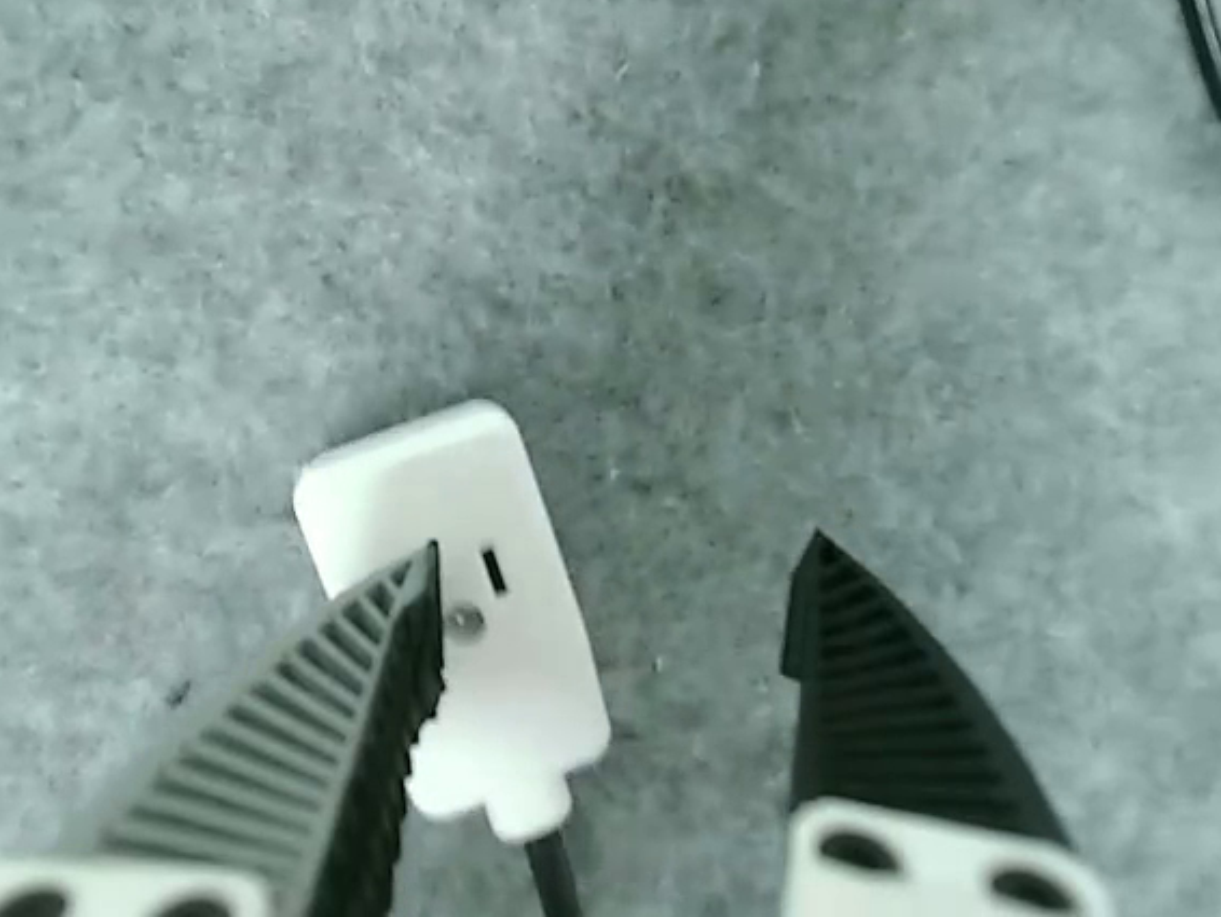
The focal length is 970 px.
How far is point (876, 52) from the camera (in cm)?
14.6
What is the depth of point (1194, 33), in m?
0.153
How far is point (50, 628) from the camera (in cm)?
13.4
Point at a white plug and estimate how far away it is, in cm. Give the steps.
Pixel: (447, 475)
Edges: (392, 431), (539, 836)
Apparent size = sqrt((539 - 392)^2 + (836 - 431)^2) = 431 px
Real size: about 6.0 cm
Distance = focal length * real size / apparent size = 970 * 6.0 / 431 = 13.5 cm
